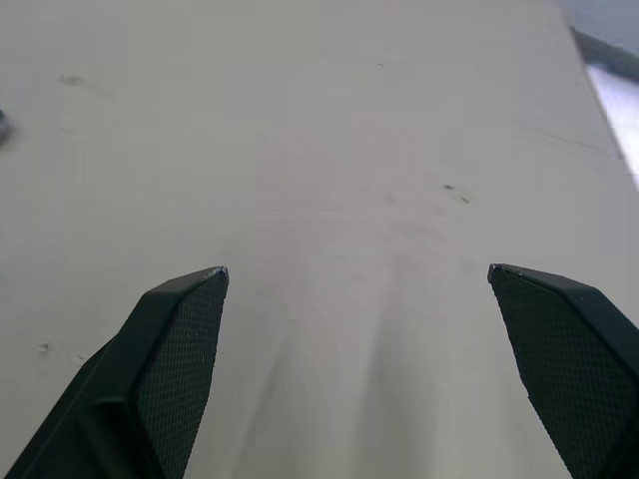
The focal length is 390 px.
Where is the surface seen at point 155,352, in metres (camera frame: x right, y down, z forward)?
(-0.026, 0.018, 0.062)

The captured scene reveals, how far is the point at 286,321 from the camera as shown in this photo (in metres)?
0.152

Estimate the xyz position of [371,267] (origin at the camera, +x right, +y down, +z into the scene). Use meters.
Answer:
(0.024, 0.013, 0.180)

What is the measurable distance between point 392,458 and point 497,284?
71 mm

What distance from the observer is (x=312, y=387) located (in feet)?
0.455

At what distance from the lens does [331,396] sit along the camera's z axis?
13.8cm

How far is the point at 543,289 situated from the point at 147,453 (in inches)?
3.05

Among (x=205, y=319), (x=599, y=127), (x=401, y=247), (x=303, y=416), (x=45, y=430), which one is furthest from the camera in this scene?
(x=599, y=127)

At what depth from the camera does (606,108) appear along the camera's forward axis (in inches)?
14.91

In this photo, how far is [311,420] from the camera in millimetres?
131

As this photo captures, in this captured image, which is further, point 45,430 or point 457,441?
point 457,441

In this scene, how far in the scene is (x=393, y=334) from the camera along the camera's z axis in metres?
0.160

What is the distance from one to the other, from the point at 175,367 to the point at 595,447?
0.237 ft

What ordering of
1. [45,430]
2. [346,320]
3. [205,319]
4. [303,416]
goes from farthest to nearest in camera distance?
1. [346,320]
2. [303,416]
3. [205,319]
4. [45,430]

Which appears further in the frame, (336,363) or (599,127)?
(599,127)

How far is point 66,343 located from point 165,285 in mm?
73

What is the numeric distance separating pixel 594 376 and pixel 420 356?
95 mm

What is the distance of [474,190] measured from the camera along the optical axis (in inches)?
9.38

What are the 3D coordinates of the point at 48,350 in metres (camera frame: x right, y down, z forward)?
(-0.087, 0.036, 0.125)

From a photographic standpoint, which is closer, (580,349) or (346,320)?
(580,349)

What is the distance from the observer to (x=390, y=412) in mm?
140

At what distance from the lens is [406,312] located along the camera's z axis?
169 mm

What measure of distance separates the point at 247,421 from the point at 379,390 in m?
0.049
